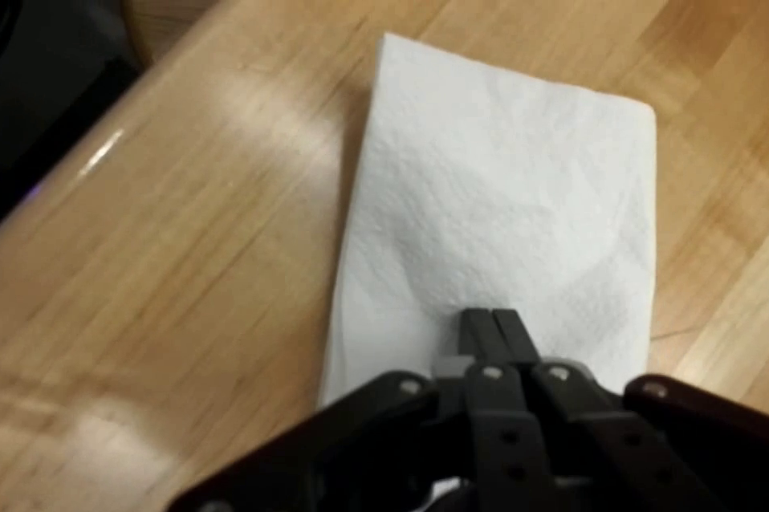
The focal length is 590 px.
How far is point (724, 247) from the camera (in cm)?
19.5
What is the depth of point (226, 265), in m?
0.158
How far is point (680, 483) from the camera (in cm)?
8.8
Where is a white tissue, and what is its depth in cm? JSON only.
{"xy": [503, 207], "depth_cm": 16.4}
